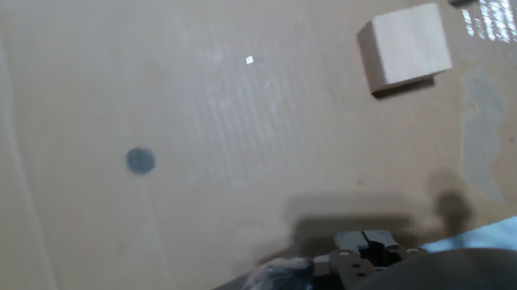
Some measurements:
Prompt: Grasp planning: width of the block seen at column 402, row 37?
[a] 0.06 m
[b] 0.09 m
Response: a

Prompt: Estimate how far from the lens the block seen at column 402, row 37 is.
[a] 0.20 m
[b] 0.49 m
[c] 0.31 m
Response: c

